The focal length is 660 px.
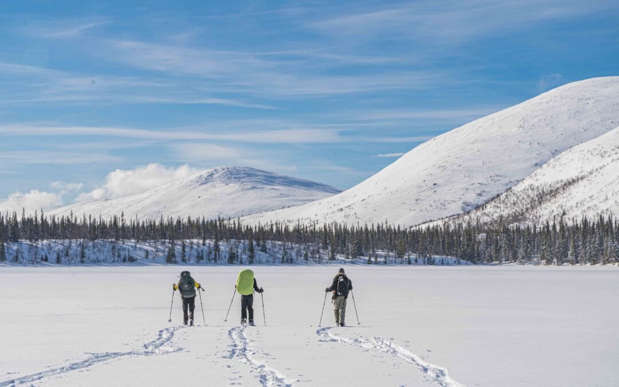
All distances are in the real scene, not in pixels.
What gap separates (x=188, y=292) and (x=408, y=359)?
12214mm

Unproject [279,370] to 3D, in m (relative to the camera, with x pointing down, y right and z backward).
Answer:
(4.52, -0.77, -16.80)

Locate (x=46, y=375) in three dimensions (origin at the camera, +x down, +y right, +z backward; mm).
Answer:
(4486, -6488, -16250)

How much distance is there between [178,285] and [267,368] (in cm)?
1246

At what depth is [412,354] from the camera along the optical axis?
19.7 m

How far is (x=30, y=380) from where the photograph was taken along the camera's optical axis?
15586 mm

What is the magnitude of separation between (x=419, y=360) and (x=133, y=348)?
8.87m

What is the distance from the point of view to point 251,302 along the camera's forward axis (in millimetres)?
28016

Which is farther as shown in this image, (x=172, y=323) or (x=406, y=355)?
(x=172, y=323)

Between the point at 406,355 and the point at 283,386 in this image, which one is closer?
the point at 283,386

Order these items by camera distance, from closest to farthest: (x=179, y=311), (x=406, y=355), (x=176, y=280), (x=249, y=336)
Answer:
1. (x=406, y=355)
2. (x=249, y=336)
3. (x=179, y=311)
4. (x=176, y=280)

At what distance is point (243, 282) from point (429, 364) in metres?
12.3

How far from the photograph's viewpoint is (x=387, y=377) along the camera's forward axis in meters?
16.2

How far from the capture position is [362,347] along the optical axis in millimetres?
21297

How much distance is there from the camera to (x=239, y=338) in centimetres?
2302

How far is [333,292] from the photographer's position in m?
29.0

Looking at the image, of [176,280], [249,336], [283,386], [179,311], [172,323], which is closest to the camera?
[283,386]

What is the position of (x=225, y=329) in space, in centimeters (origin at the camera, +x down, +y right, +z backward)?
(534, -329, -2577)

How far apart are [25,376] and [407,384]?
9.19 metres

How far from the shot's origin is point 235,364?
17.6 metres

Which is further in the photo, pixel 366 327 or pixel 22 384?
pixel 366 327

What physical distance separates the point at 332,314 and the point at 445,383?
729 inches

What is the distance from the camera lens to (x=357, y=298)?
45719 mm
